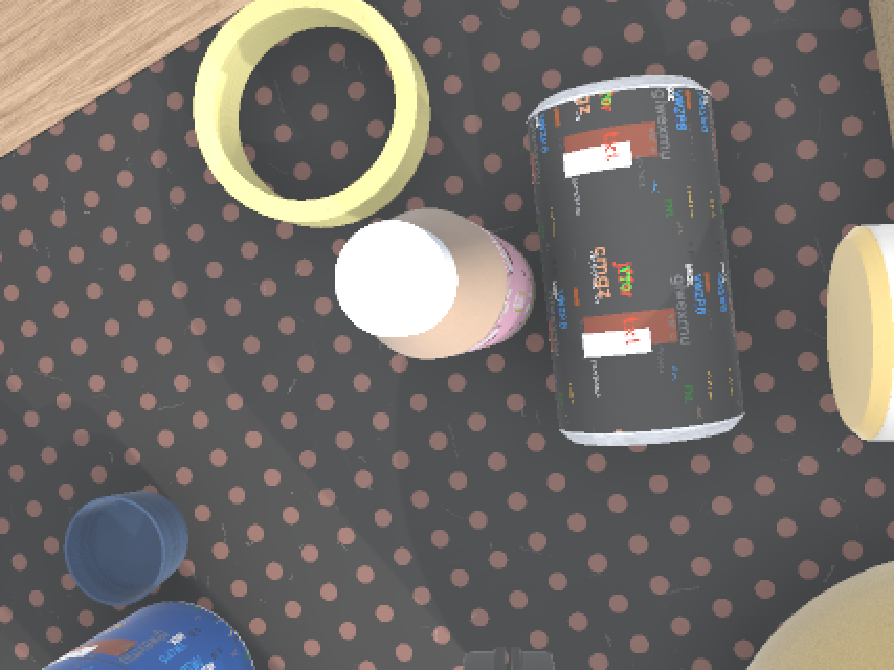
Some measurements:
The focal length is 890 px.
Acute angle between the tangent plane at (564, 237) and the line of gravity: 46 deg
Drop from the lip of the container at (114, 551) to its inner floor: 0.02 m
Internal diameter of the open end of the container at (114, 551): 0.04 m
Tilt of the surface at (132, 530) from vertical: 90 deg
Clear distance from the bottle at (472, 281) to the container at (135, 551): 0.14 m
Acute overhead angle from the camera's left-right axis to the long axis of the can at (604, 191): 84 deg
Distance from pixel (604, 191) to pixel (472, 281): 0.07 m
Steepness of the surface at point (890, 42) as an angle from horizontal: 90 deg
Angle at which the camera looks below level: 78 deg
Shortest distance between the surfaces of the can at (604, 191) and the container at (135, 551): 0.17 m
